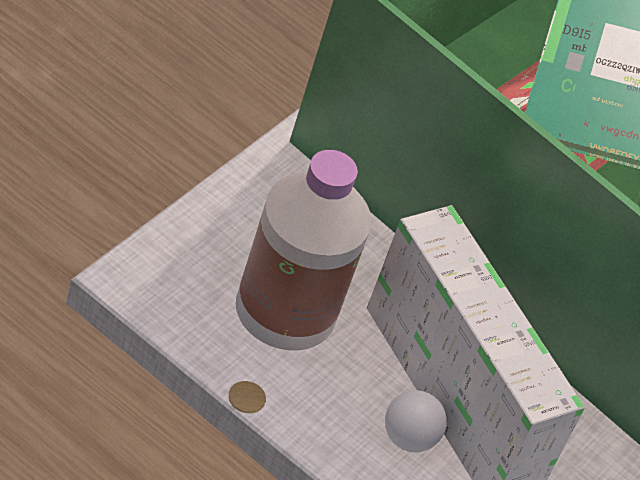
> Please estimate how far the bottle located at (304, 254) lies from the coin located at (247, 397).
The Euclidean distance from the bottle located at (304, 254) to the coin located at (247, 397) measures 0.11 m.
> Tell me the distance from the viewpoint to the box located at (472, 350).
The camera's distance to the box located at (472, 350) comes out to 1.45 m.
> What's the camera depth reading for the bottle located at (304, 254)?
The estimated depth of the bottle located at (304, 254) from the camera is 1.45 m.
